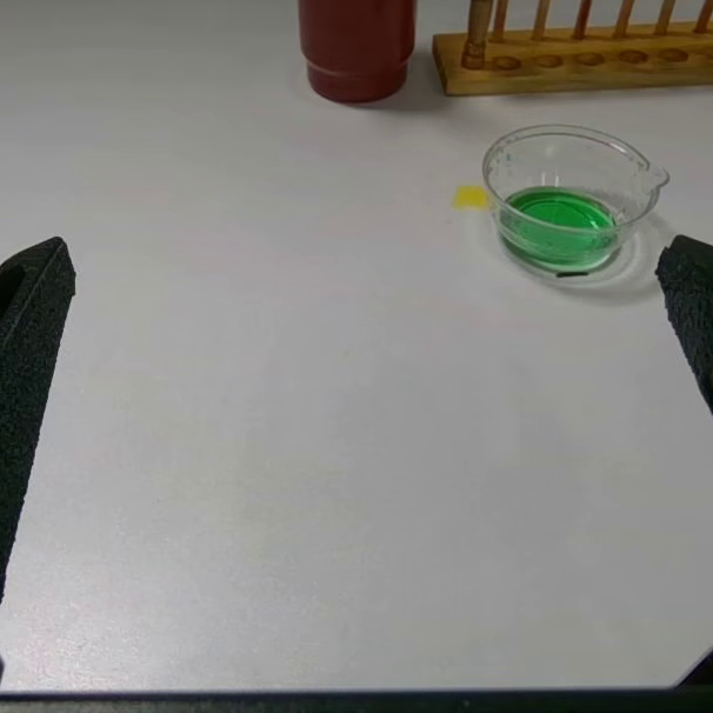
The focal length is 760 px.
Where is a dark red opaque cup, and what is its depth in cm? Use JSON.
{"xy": [358, 11], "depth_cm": 46.6}
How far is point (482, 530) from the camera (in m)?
0.294
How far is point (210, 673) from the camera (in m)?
0.260
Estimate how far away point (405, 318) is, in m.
0.375
